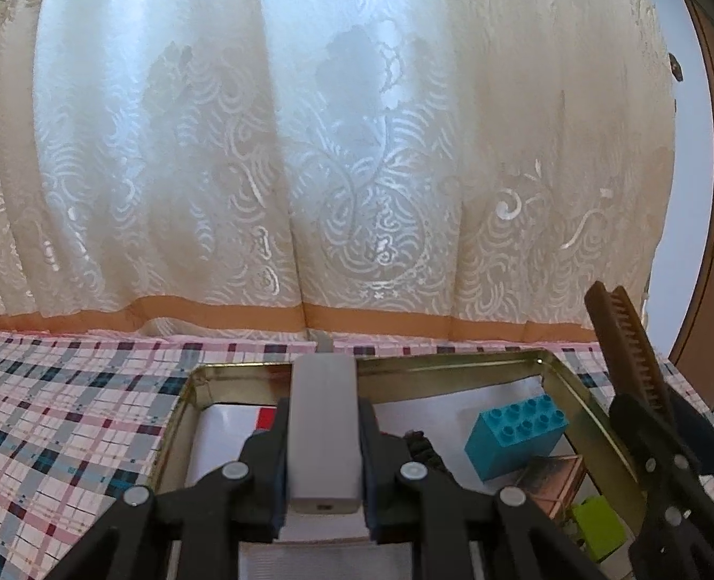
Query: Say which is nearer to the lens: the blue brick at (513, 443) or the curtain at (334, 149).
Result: The blue brick
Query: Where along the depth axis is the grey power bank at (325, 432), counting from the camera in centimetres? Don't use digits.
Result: Nine centimetres
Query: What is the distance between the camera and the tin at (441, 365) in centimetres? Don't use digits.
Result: Twenty-four centimetres
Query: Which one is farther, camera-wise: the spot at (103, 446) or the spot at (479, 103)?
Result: The spot at (479, 103)
